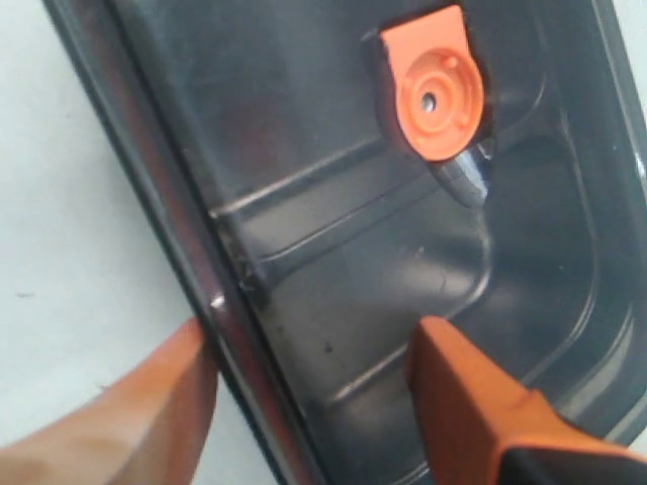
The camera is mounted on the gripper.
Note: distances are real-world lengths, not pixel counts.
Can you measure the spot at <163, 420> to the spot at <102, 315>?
9.6 centimeters
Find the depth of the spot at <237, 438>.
18.5 centimeters
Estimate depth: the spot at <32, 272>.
15.3 centimeters
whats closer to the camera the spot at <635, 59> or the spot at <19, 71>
The spot at <19, 71>
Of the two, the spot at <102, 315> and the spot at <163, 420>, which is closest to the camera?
The spot at <163, 420>
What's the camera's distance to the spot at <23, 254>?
15.2 centimeters
